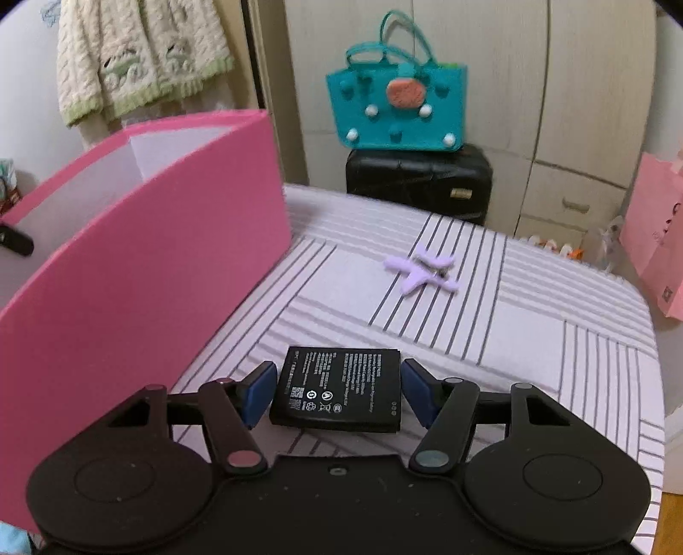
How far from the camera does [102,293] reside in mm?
112

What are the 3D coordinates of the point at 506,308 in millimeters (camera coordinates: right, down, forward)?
(115, 8, 196)

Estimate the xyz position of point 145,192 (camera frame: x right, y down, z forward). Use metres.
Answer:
(-0.086, -0.047, 0.118)

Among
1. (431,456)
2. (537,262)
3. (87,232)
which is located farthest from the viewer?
(537,262)

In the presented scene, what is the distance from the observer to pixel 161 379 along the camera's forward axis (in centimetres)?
16.0

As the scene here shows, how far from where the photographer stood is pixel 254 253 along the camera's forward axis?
0.210 meters

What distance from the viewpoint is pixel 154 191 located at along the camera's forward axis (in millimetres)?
122

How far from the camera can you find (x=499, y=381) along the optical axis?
0.161 metres

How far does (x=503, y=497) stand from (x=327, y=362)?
4.16 inches

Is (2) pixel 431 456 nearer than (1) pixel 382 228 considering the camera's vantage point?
Yes

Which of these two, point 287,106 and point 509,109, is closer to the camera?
point 509,109

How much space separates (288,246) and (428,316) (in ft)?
0.399

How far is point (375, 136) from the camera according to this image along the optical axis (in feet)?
2.227

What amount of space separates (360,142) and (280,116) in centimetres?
51.5

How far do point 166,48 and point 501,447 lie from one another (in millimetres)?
1110

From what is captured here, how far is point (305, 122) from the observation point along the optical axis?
87.8cm

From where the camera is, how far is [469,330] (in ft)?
0.616

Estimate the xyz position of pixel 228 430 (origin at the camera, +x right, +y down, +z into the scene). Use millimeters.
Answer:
(-26, 31, 67)

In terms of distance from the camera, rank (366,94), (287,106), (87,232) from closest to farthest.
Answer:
1. (87,232)
2. (366,94)
3. (287,106)

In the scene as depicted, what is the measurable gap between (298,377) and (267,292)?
9.8 cm

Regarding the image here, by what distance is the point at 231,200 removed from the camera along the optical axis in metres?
0.173

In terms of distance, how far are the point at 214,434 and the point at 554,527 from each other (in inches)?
2.82

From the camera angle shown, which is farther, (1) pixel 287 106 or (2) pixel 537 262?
(1) pixel 287 106
